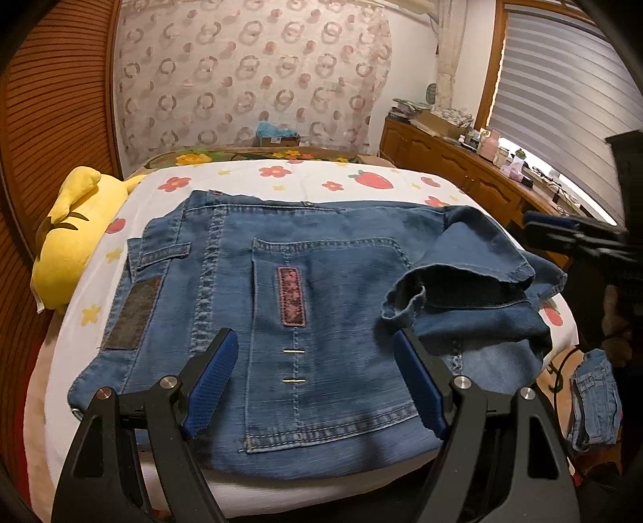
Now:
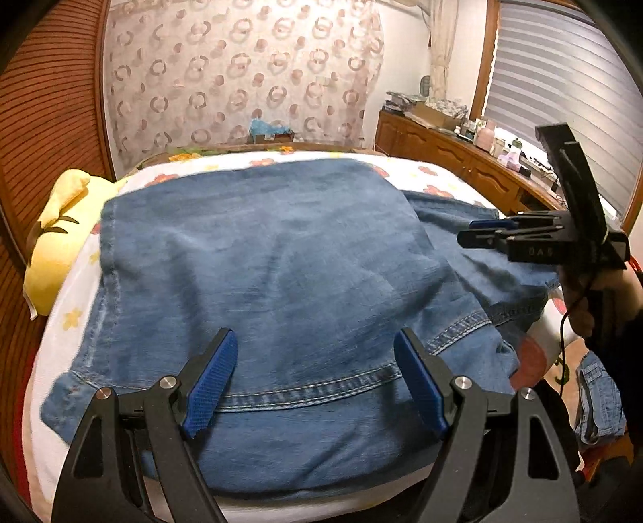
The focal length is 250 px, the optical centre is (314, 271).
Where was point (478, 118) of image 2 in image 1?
[483, 127]
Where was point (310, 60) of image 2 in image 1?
[318, 64]
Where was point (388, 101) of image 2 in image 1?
[394, 108]
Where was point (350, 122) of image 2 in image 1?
[356, 128]
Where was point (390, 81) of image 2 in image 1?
[396, 87]
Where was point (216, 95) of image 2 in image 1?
[224, 96]
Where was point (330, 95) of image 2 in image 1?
[337, 100]
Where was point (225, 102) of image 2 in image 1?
[233, 103]
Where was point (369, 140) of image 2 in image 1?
[374, 146]
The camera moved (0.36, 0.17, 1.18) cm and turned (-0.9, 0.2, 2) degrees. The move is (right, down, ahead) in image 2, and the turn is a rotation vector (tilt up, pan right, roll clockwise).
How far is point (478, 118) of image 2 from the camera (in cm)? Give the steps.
Same point in image 1: (483, 127)
Lens distortion: too large to triangulate
Depth by eye ≈ 135.9 cm
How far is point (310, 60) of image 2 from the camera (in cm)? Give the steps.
Same point in image 1: (318, 64)
Lens distortion: too large to triangulate
Depth by eye ≈ 142.8 cm
